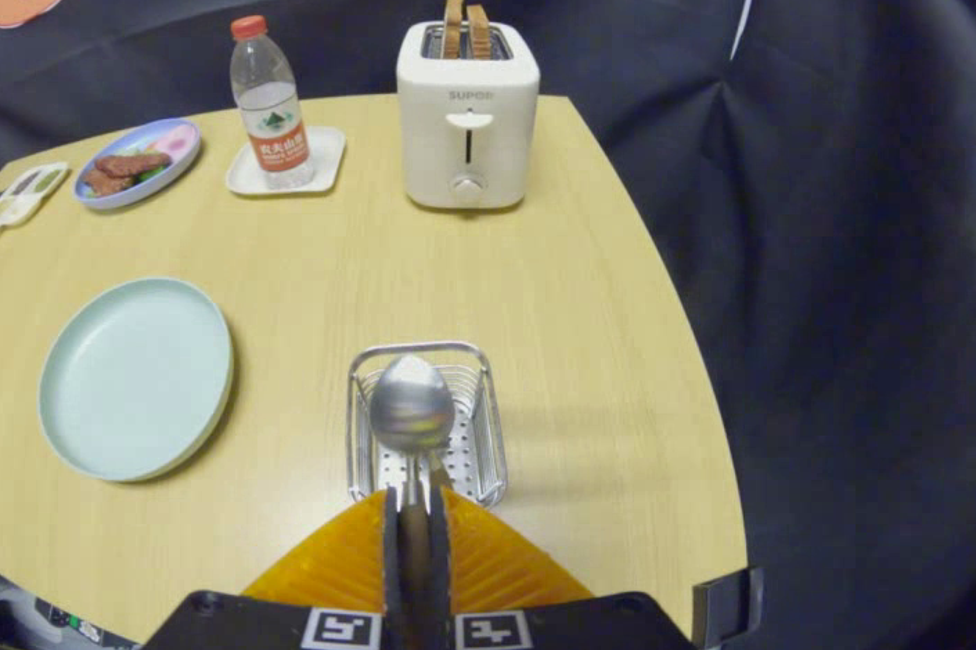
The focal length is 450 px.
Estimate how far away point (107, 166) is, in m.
0.484
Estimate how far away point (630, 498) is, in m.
0.258
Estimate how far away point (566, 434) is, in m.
0.296
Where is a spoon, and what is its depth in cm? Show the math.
Pixel: (414, 403)
Edge pixels: (371, 391), (455, 419)
Apparent span = √((455 - 371)² + (419 - 391)²) = 89 px
True span ≈ 3.7 cm
Distance = focal length × true span / apparent span = 450 × 3.7 / 89 = 18.7 cm
